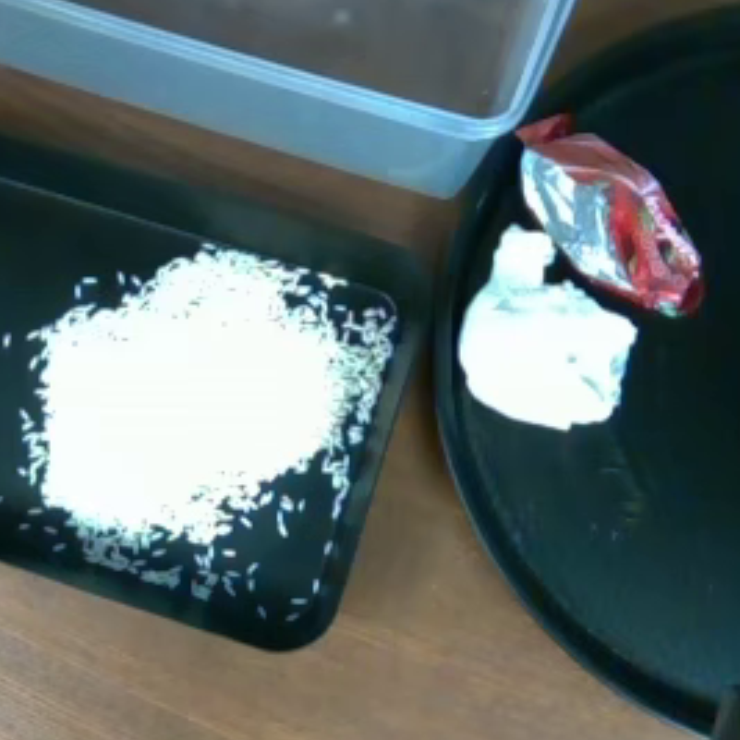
How long does the red wrapper at column 600, row 200 measure from end to end?
Options: 24.2 cm | 50.4 cm | 11.6 cm

11.6 cm

What's the actual width across the red wrapper at column 600, row 200?
Options: 2.7 cm | 18.0 cm | 9.6 cm | 5.1 cm

5.1 cm

How wide is the white napkin at column 544, row 347, so I know how far to open the claw?
Options: 4.5 cm | 7.5 cm

7.5 cm

Depth estimate for the red wrapper at column 600, row 200, please.
Options: 66.8 cm | 40.6 cm

40.6 cm

